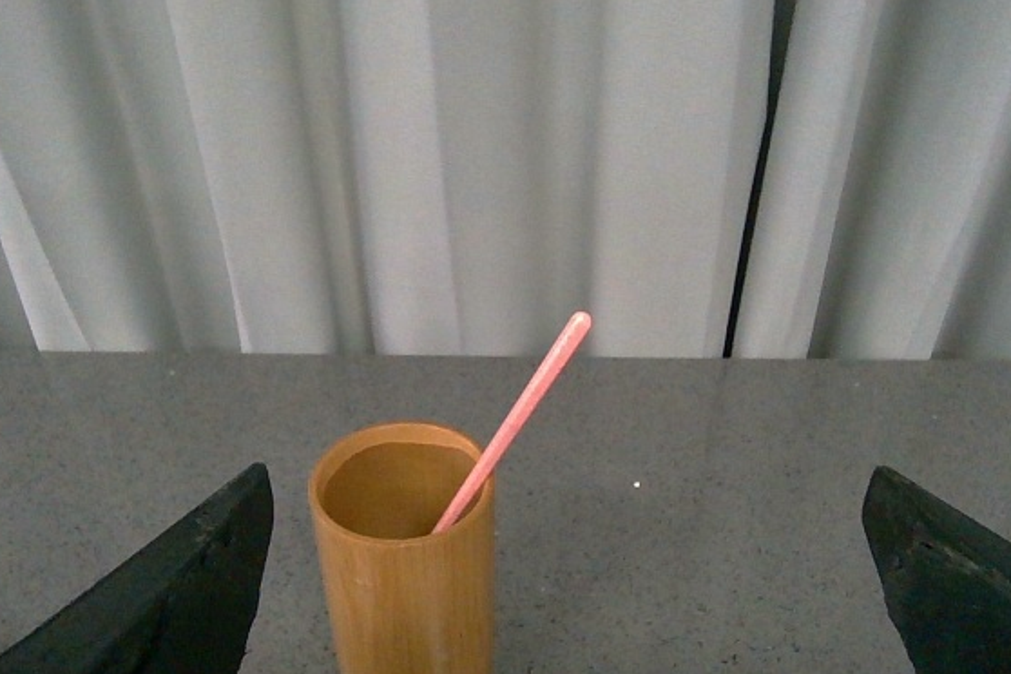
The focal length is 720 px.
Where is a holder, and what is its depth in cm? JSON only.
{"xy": [403, 587], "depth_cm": 29.5}
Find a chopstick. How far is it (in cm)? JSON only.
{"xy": [515, 421], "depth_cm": 29.8}
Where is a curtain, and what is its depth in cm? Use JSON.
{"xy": [459, 116], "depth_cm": 52.8}
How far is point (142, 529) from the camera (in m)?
0.468
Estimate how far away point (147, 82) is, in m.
0.577
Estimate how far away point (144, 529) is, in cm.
46.8
